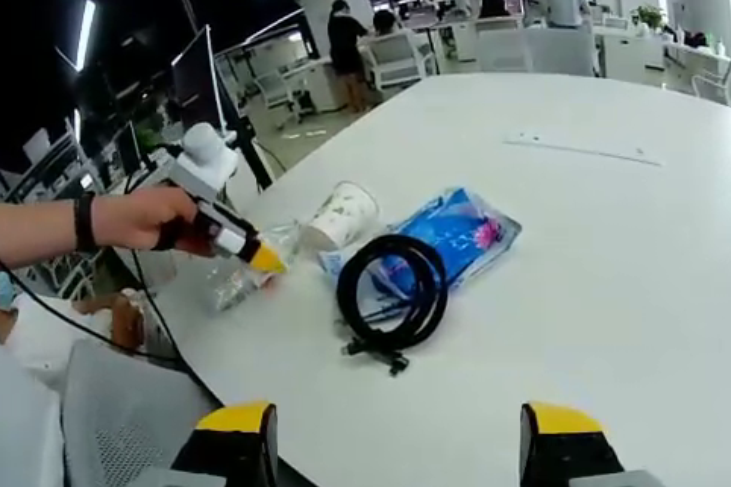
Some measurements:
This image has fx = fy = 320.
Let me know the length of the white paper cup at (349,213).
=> 3.7 in
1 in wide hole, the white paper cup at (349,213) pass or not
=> No
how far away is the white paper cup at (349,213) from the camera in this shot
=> 15.5 in
